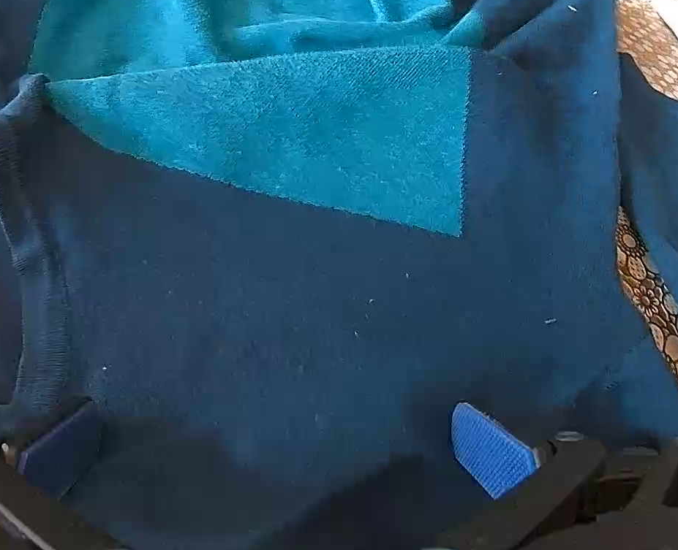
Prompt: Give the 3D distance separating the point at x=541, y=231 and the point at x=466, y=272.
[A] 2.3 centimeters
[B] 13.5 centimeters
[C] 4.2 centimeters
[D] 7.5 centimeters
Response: C

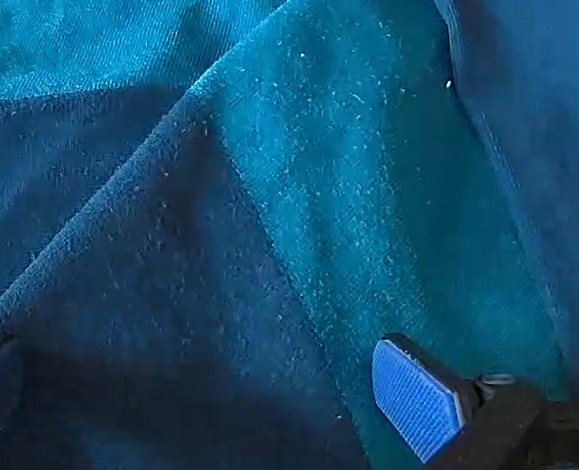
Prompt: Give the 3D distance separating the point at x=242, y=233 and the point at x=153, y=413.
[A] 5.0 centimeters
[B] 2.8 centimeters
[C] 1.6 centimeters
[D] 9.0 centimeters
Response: A

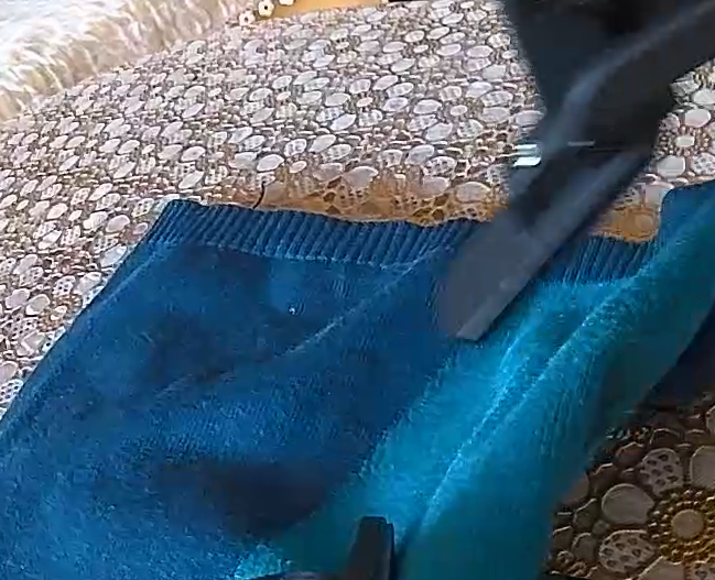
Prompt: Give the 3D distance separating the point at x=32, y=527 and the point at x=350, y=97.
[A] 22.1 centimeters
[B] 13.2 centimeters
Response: A

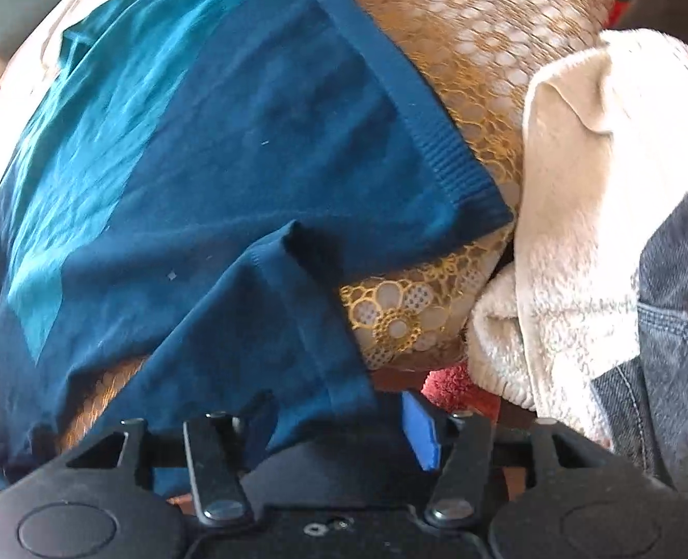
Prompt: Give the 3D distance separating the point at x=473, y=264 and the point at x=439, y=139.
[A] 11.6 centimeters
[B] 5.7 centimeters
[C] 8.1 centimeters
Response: B

